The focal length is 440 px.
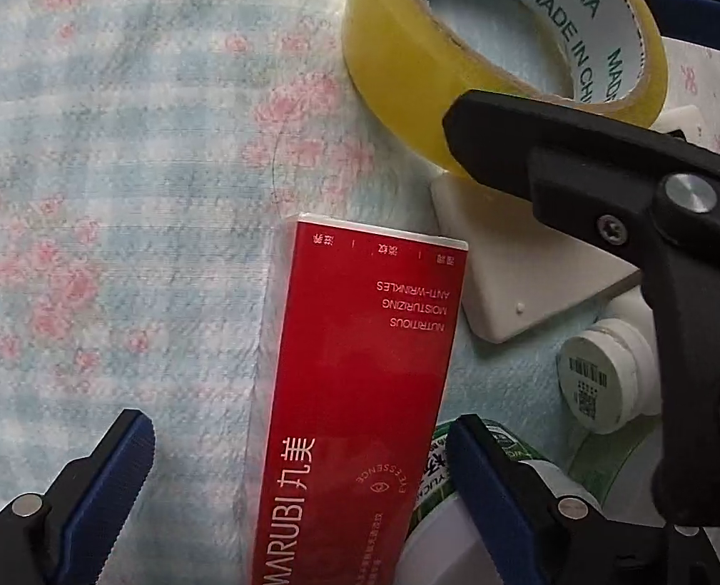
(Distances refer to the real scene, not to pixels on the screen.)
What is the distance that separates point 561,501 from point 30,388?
14.4 cm

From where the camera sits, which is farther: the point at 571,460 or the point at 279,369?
the point at 571,460

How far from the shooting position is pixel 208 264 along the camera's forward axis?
0.115 m

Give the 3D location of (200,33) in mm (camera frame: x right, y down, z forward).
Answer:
(-44, -76, 105)

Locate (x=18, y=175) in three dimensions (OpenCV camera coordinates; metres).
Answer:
(-0.097, -0.035, 0.096)

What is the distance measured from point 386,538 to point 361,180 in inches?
3.89

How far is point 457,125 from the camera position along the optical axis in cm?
8.2

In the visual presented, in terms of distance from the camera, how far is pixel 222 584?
0.126 metres

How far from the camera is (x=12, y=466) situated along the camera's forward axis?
0.338 feet

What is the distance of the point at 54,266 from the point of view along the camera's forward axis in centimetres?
10.3

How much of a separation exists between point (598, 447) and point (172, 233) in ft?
0.573

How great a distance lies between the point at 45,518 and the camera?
59 mm

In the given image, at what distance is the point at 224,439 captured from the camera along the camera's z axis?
12.1 cm

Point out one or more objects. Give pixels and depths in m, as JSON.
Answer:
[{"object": "red MARUBI box", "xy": [351, 414], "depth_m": 0.096}]

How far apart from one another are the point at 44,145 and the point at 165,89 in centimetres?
3.9

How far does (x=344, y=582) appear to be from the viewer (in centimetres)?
10.2

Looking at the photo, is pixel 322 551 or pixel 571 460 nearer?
pixel 322 551

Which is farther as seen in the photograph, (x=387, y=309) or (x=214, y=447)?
(x=214, y=447)
